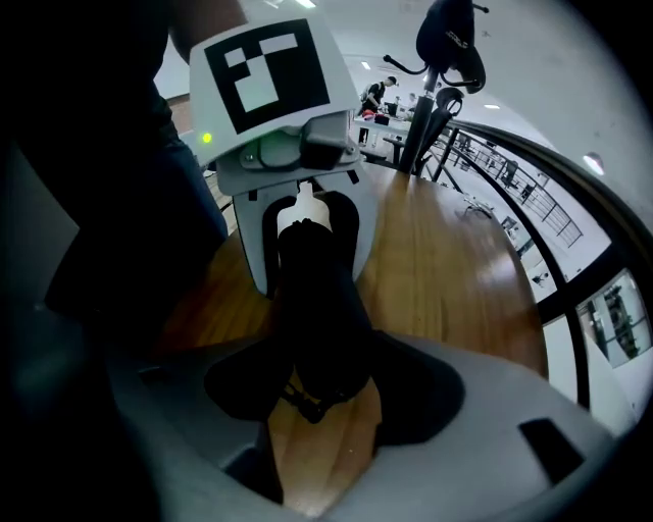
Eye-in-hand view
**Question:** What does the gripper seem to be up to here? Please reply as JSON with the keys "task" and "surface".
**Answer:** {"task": "reaching toward or holding a device with a marker panel", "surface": "wooden floor or tabletop"}

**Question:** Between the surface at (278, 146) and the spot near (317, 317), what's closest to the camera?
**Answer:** the surface at (278, 146)

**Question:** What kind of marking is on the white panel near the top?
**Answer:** A blocky black-and-white square marker

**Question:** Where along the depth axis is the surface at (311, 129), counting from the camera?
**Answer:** ~2.6 inches

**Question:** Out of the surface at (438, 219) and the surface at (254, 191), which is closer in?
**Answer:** the surface at (254, 191)

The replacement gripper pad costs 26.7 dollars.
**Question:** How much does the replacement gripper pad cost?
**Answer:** 26.7 dollars

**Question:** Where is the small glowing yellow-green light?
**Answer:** It is on the pale panel, next to the black-and-white square marker.

